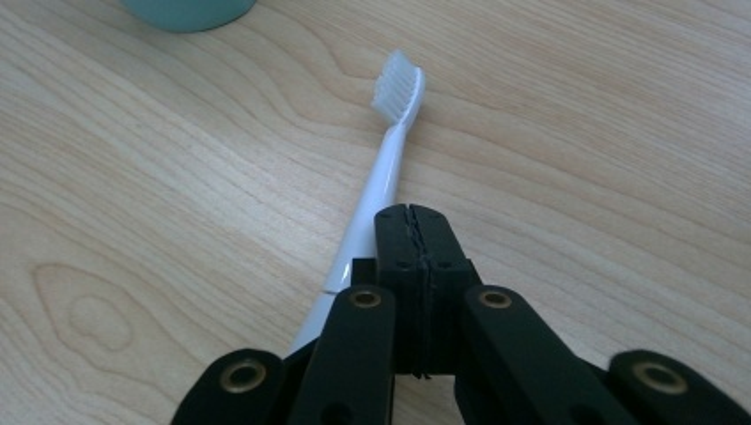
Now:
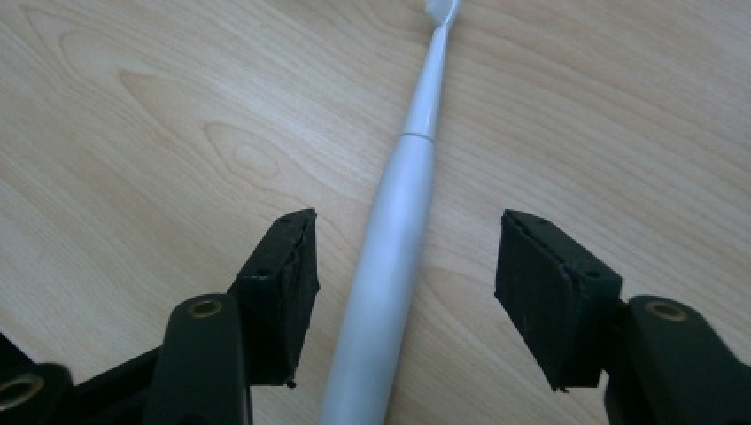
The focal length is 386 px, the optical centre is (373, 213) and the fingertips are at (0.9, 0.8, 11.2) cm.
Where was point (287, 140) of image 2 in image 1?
[152, 289]
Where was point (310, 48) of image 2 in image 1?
[199, 152]
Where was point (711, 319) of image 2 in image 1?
out of view
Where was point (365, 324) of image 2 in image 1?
out of view
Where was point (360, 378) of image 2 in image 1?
out of view
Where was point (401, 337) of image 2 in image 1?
out of view
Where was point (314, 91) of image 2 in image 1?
[196, 212]
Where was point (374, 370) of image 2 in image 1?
out of view
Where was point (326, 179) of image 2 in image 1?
[204, 353]
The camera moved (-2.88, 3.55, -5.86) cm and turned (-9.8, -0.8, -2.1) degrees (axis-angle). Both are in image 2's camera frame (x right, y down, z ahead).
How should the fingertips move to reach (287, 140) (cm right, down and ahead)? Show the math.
In image 1: (152, 289)
Lens distortion: small
With the camera's turn undone = (152, 289) rotated by (9.8, 0.8, 2.1) degrees = (161, 214)
Disparity in x = 161 - 287 = -126 px
Pixels from centre = 161 - 373 = -212 px
Depth = (focal length · move right - pixels from centre · move ahead) / disparity = (386 · (-2.88) - (-212) · (-5.86)) / (-126) = (-1111.68 - 1242.32) / (-126) = -2354 / (-126) = 18.7 cm
Right of the camera = (x - centre x) · depth / focal length = (287 - 373) · 18.7 / 386 = -4.2 cm
Down from the camera = (y - centre y) · depth / focal length = (140 - 213) · 18.7 / 386 = -3.5 cm
Offset = (right, down, depth) - fingertips = (-4.2, -3.5, 18.7) - (0.9, 0.8, 11.2) = (-5.1, -4.3, 7.5) cm
Would closing now pinch that exact spot? no
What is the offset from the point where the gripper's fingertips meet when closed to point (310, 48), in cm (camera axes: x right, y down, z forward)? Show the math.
In image 1: (199, 152)
Lens distortion: small
With the camera's turn undone = (199, 152) rotated by (9.8, 0.8, 2.1) degrees = (202, 76)
Disparity in x = 202 - 310 = -108 px
Pixels from centre = 202 - 373 = -171 px
Depth = (focal length · move right - pixels from centre · move ahead) / disparity = (386 · (-2.88) - (-171) · (-5.86)) / (-108) = (-1111.68 - 1002.06) / (-108) = -2113.74 / (-108) = 19.6 cm
Right of the camera = (x - centre x) · depth / focal length = (310 - 373) · 19.6 / 386 = -3.2 cm
Down from the camera = (y - centre y) · depth / focal length = (48 - 213) · 19.6 / 386 = -8.4 cm
Offset = (right, down, depth) - fingertips = (-3.2, -8.4, 19.6) - (0.9, 0.8, 11.2) = (-4.1, -9.2, 8.4) cm
Would closing now pinch that exact spot? no
